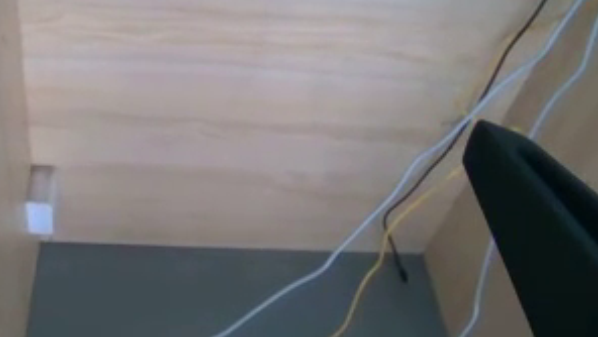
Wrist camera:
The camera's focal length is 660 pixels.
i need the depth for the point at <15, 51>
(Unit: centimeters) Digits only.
78.3
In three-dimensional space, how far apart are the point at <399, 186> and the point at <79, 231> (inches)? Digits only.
21.1
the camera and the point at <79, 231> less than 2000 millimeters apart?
Yes.
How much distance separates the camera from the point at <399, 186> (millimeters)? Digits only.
1167
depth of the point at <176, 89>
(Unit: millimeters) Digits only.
939
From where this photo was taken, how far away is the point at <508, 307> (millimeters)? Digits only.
1076
